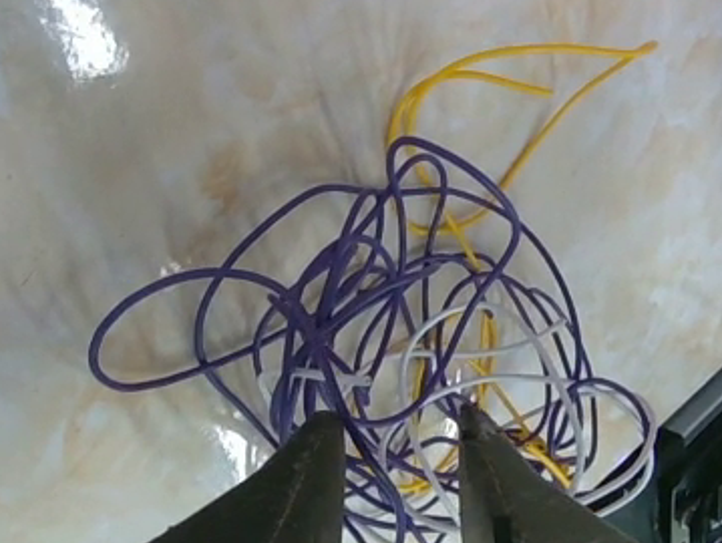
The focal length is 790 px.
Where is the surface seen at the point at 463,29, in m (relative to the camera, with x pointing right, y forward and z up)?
(0.028, 0.214, 0.065)

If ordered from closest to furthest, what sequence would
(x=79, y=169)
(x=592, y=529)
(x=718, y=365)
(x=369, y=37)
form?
(x=592, y=529)
(x=79, y=169)
(x=369, y=37)
(x=718, y=365)

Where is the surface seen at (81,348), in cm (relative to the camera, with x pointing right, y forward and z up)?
(-6.0, 17.0, -1.7)

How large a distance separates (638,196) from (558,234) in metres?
0.05

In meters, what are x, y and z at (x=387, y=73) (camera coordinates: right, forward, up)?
(0.007, 0.202, 0.049)

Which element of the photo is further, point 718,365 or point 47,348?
point 718,365

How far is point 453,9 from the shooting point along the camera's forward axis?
210mm

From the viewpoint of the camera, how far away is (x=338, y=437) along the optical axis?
130 mm

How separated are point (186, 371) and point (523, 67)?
5.13 inches

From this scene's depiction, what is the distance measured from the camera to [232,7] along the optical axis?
17.0cm

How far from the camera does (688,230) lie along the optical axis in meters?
0.33

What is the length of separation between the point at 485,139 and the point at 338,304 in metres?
0.07

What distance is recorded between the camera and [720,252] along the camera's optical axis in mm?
356

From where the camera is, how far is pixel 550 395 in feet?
0.94

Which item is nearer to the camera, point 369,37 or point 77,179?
point 77,179

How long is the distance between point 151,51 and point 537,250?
5.83 inches

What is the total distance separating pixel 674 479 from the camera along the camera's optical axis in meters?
0.38

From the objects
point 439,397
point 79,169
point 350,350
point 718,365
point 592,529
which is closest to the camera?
point 592,529

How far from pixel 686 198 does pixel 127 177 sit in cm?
23.9

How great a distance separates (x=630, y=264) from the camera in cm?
30.7

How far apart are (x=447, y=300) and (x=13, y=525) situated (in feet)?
0.43

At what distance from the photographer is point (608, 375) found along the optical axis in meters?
0.32

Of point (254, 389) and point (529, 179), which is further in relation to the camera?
point (529, 179)
